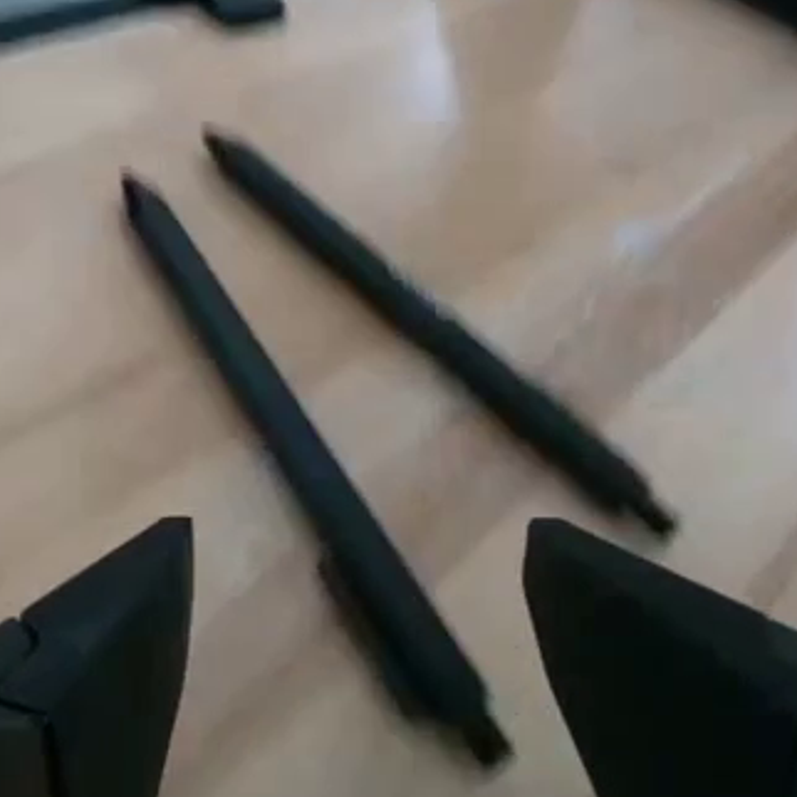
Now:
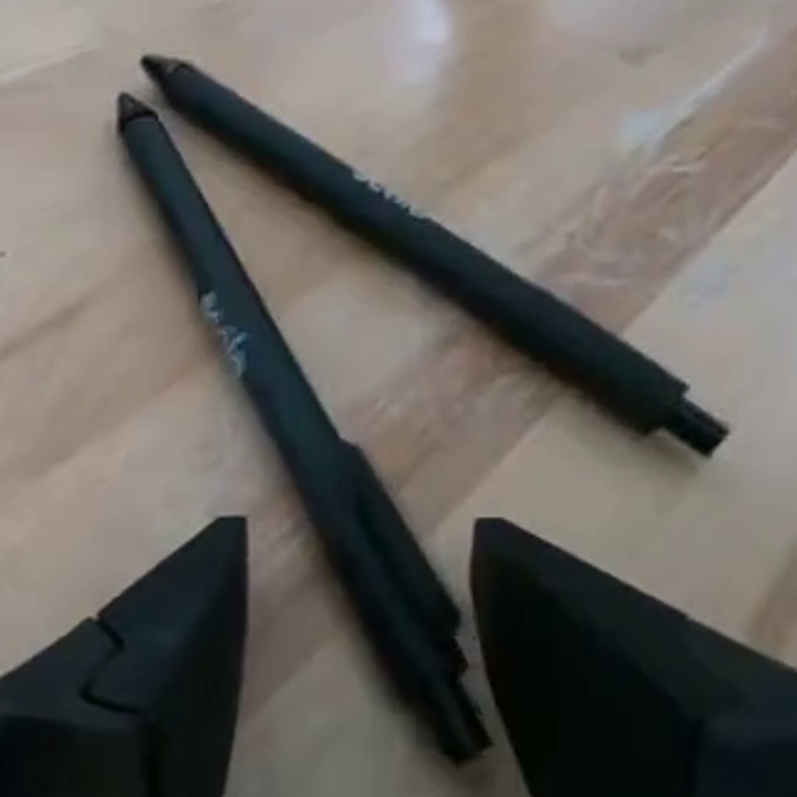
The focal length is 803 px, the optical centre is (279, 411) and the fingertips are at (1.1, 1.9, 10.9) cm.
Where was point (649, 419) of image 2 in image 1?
[618, 503]
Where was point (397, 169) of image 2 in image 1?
[424, 260]
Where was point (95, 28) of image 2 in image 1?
[153, 93]
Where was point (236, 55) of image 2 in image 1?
[281, 133]
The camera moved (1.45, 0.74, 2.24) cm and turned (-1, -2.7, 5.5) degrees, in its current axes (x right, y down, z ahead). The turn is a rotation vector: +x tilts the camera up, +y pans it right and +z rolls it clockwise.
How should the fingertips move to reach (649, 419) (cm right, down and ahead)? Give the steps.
Match in image 1: (618, 503)
Lens distortion: small
With the camera's turn undone = (618, 503) rotated by (1, 2.7, -5.5) degrees = (670, 455)
Shift in y = 455 - 419 = 36 px
Pixels from centre = 455 - 411 = 44 px
Depth = (focal length * move down - pixels from centre * move ahead) / shift = (803 * 0.74 - 44 * 2.24) / 36 = (594.22 - 98.56) / 36 = 495.66 / 36 = 13.8 cm
Right of the camera = (x - centre x) * depth / focal length = (649 - 279) * 13.8 / 803 = 6.4 cm
Down from the camera = (y - centre y) * depth / focal length = (419 - 411) * 13.8 / 803 = 0.1 cm
Offset = (right, down, depth) - fingertips = (6.4, 0.1, 13.8) - (1.1, 1.9, 10.9) = (5.3, -1.8, 2.9) cm
Between the fingers? no
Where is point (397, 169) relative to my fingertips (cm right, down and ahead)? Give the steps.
Match in image 1: (424, 260)
Lens distortion: small
With the camera's turn undone = (424, 260) rotated by (1, 2.7, -5.5) degrees = (448, 229)
Shift in y = 229 - 169 = 60 px
Pixels from centre = 229 - 411 = -182 px
Depth = (focal length * move down - pixels from centre * move ahead) / shift = (803 * 0.74 - (-182) * 2.24) / 60 = (594.22 - (-407.68)) / 60 = 1001.9 / 60 = 16.7 cm
Right of the camera = (x - centre x) * depth / focal length = (397 - 279) * 16.7 / 803 = 2.5 cm
Down from the camera = (y - centre y) * depth / focal length = (169 - 411) * 16.7 / 803 = -5.0 cm
Offset = (right, down, depth) - fingertips = (2.5, -5.0, 16.7) - (1.1, 1.9, 10.9) = (1.4, -6.9, 5.8) cm
Between the fingers? no
